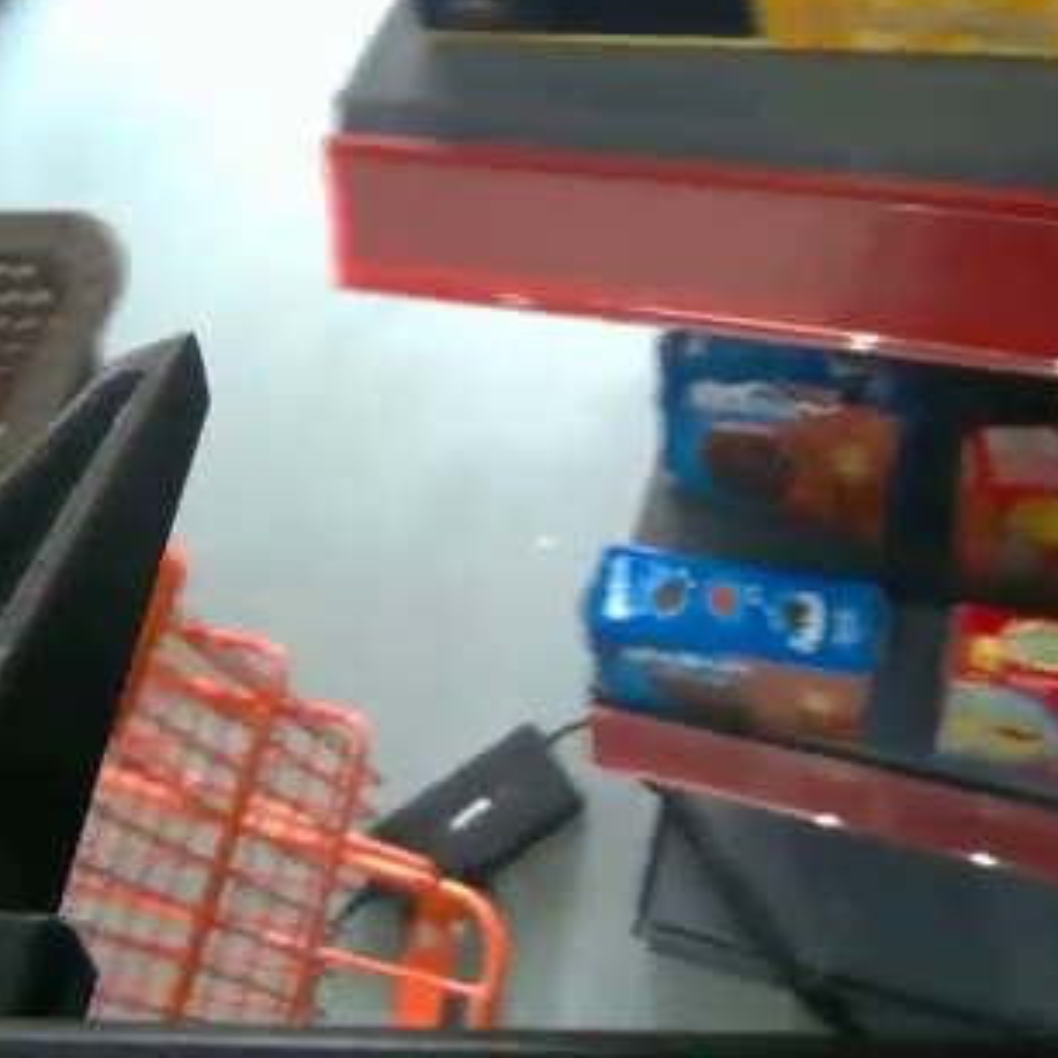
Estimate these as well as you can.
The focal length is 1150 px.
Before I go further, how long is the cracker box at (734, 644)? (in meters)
0.129 m
